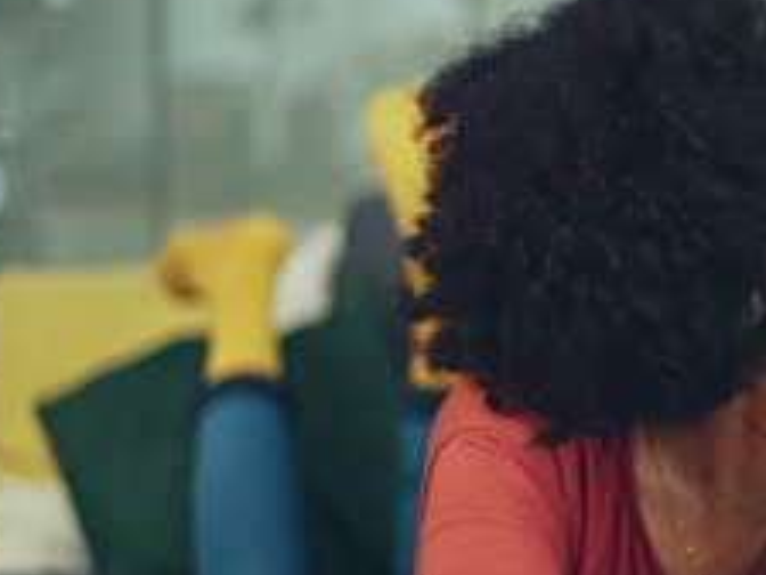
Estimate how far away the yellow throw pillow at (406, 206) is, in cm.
213.9
